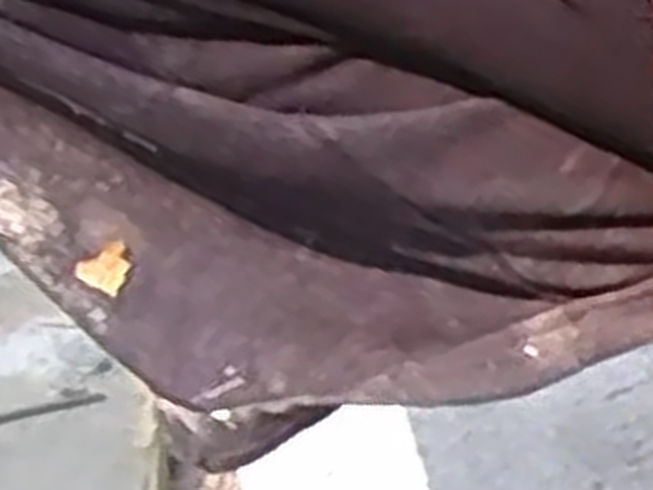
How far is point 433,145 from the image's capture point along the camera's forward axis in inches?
13.36

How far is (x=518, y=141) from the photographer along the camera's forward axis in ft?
1.128

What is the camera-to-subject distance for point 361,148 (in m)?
0.334

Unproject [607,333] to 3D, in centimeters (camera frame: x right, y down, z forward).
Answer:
(7.5, 2.3, 38.6)

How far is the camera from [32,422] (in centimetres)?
66.9

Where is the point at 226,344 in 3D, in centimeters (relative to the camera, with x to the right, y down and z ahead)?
(-2.6, 2.7, 39.7)

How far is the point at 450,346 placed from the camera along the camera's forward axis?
39.5 cm

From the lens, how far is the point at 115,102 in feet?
1.113

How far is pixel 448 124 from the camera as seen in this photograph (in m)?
0.339

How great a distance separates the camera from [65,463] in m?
0.639

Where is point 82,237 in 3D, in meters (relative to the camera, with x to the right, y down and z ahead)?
(-0.063, -0.002, 0.392)

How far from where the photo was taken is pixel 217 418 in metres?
0.397
